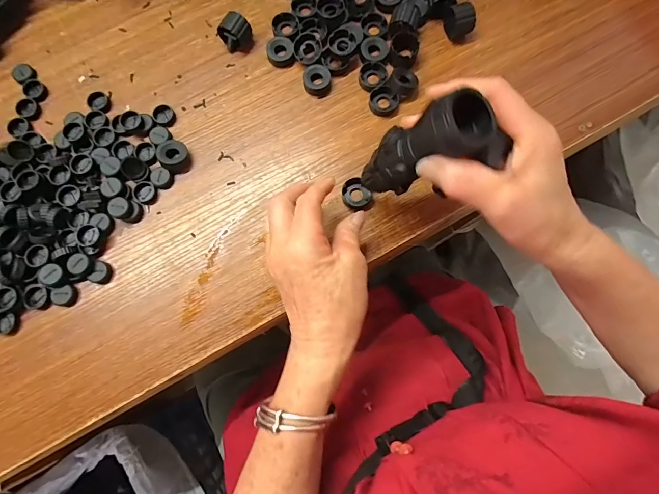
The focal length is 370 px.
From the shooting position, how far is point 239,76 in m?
0.412

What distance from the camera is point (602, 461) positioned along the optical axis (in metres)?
0.223

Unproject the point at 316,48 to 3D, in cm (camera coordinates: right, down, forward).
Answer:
(-1.5, -21.6, 40.8)

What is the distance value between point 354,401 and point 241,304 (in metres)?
0.158

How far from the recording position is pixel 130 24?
0.423 m

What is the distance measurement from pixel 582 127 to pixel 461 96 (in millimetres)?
254

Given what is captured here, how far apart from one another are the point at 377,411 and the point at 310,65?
1.196 ft

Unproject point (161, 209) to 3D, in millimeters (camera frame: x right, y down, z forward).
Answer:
(-170, -38, 381)

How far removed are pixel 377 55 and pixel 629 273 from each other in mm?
314

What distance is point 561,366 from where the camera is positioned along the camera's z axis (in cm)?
72.4

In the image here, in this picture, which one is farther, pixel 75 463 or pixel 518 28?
pixel 75 463

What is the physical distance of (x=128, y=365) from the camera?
34.6cm

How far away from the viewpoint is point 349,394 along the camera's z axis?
1.339 feet

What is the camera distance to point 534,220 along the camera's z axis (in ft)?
0.801

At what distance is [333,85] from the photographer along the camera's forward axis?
1.344 ft

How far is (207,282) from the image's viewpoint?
0.364 meters

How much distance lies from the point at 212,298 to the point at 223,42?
281mm

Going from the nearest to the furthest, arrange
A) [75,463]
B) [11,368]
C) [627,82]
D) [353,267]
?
1. [353,267]
2. [11,368]
3. [627,82]
4. [75,463]

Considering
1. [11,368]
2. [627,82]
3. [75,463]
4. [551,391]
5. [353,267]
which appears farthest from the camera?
[551,391]

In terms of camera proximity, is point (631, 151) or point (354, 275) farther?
point (631, 151)

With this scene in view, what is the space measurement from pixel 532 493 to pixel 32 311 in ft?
1.405

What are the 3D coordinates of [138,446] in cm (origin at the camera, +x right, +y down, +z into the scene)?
(-29.5, 30.9, 58.0)

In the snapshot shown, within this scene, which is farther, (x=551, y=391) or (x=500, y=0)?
(x=551, y=391)
